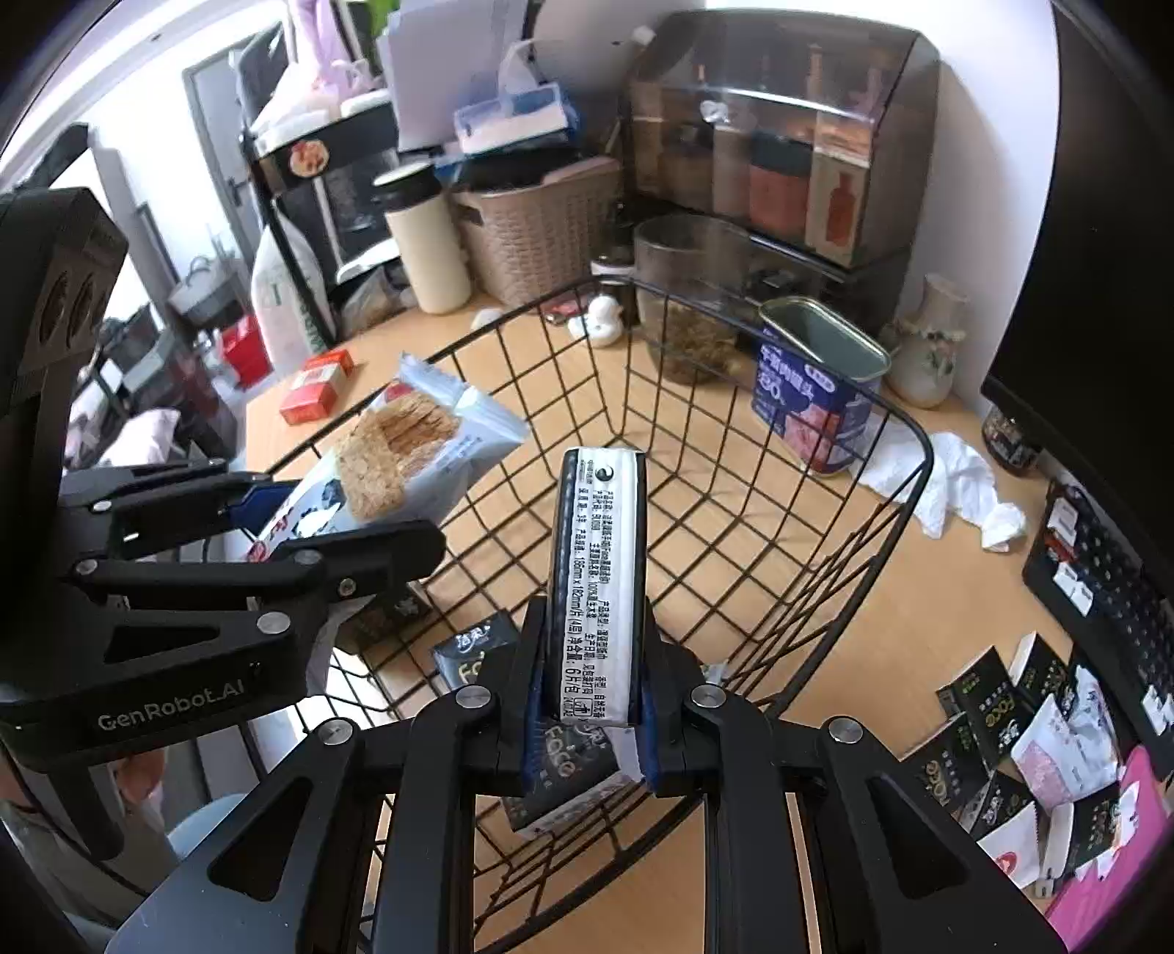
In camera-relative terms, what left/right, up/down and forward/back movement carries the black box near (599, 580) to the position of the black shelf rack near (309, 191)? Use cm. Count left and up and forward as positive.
[70.9, 79.3, 71.3]
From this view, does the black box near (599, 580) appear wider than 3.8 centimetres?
No
